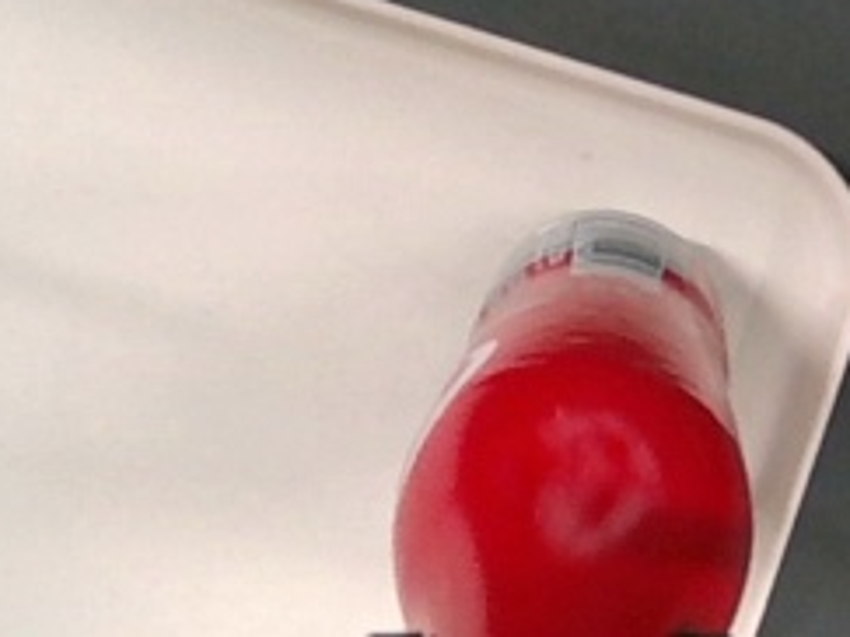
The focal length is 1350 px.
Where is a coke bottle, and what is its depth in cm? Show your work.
Location: (571, 512)
Edge pixels: (406, 612), (725, 626)
Size in pixels = sqrt((725 - 406)^2 + (626 - 612)^2) = 319 px
Real size: about 3.8 cm
Distance from the camera = focal length * real size / size in pixels = 1350 * 3.8 / 319 = 16.1 cm
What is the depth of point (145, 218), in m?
0.329
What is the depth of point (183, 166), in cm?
32.8
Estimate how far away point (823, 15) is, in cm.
31.7
